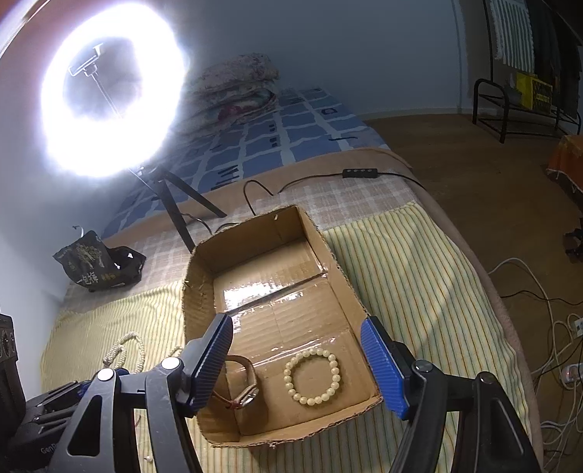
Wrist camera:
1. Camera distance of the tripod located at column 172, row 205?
37.4 centimeters
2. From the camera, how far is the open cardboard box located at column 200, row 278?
30.7 centimeters
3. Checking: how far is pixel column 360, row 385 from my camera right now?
19.2 centimeters
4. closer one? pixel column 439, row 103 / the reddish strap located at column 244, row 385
The reddish strap located at column 244, row 385
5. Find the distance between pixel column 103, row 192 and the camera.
73.9 centimeters
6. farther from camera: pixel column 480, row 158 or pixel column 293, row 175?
Pixel column 480, row 158
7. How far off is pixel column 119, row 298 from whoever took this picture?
38.7 centimeters
